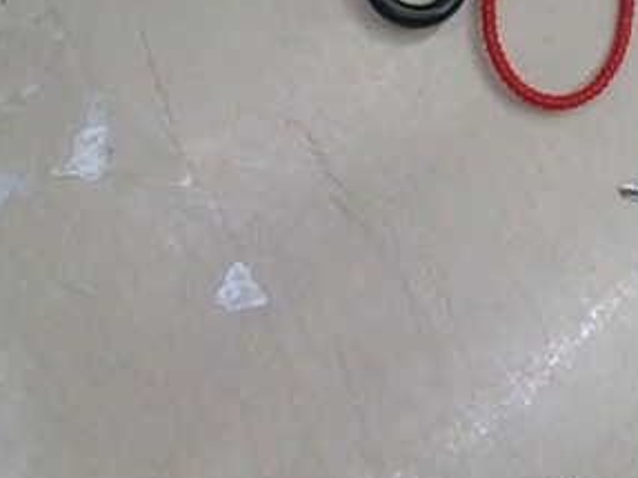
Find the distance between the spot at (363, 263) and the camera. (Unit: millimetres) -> It's 345 mm away.
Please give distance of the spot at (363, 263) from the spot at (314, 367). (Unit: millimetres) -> Around 41 mm, point to point.
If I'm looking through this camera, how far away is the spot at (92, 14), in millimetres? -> Roughly 334 mm from the viewpoint.
